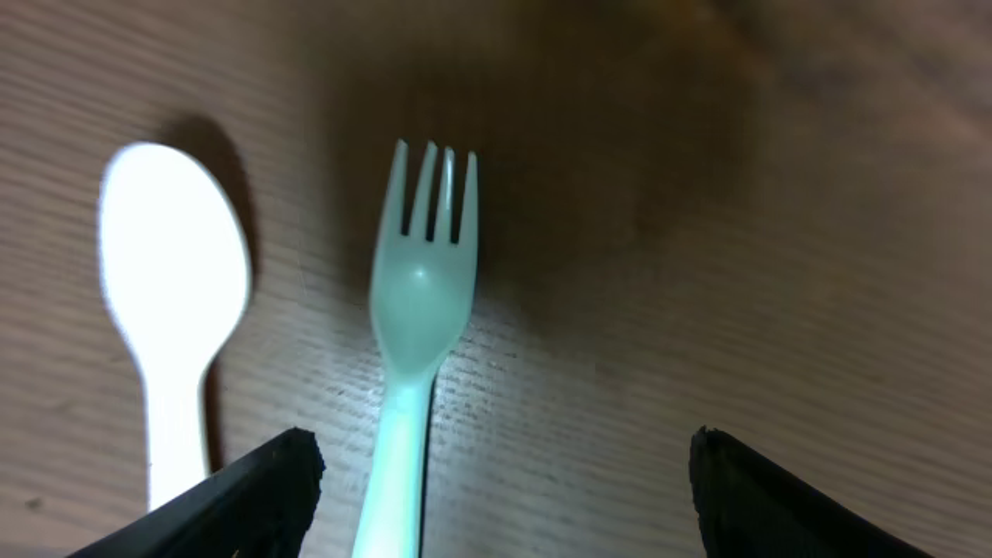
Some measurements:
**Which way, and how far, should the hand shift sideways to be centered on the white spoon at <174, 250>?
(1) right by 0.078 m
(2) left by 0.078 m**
2

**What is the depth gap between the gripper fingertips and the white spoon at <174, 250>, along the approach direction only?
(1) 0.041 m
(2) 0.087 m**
1

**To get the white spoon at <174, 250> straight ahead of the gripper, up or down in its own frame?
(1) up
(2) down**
1

